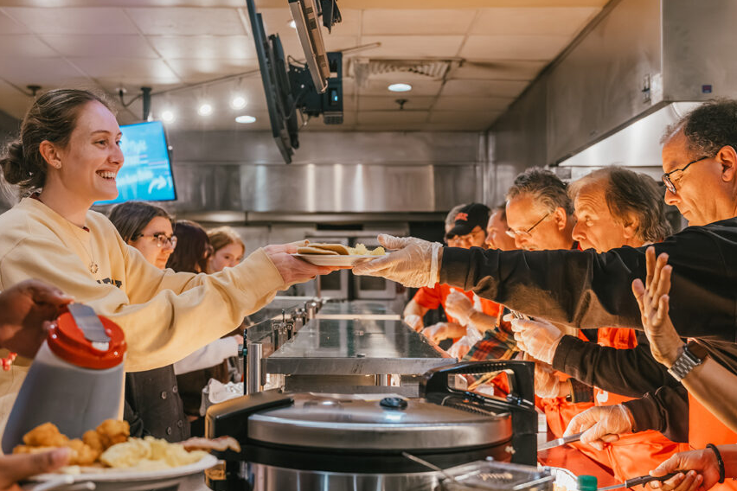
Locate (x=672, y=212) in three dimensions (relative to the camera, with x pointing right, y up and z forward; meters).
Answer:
(2.15, 0.24, 5.07)

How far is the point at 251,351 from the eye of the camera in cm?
188

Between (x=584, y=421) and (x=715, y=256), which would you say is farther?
(x=584, y=421)

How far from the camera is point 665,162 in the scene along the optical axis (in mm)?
2104

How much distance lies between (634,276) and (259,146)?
690 cm

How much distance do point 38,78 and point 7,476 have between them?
6063 mm

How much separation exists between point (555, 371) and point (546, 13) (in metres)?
2.69

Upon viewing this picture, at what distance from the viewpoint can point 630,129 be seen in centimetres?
431

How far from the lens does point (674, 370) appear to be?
4.49 ft

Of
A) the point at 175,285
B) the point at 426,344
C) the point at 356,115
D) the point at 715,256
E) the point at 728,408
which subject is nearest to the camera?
the point at 728,408

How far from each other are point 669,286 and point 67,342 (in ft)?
3.43

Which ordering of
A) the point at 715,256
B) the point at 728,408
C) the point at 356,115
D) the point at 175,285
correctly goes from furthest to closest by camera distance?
the point at 356,115, the point at 175,285, the point at 715,256, the point at 728,408

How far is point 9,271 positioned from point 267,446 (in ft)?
2.85

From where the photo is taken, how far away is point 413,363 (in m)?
2.11

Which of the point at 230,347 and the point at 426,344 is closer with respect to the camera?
the point at 426,344

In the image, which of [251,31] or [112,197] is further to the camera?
[251,31]

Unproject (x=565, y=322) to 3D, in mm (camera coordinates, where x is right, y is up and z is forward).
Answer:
(480, -187, 1739)

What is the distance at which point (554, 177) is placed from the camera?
11.2 ft

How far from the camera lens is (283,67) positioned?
431 centimetres

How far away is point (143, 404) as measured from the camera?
8.80ft

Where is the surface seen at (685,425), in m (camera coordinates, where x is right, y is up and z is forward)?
(0.99, -0.57, 2.25)

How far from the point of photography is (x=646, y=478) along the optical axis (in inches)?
56.9

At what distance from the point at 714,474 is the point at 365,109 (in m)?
5.91
